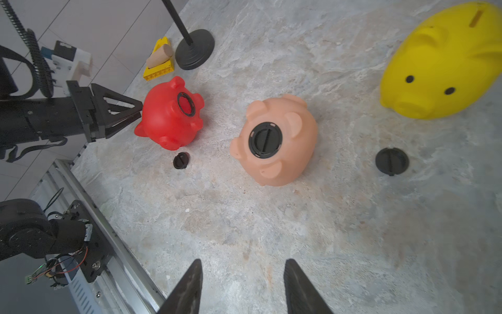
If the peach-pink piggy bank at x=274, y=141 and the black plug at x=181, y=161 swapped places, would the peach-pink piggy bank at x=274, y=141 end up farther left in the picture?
yes

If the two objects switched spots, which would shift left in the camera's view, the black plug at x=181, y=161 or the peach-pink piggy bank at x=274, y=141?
the peach-pink piggy bank

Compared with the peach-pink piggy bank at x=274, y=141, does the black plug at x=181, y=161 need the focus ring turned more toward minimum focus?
no

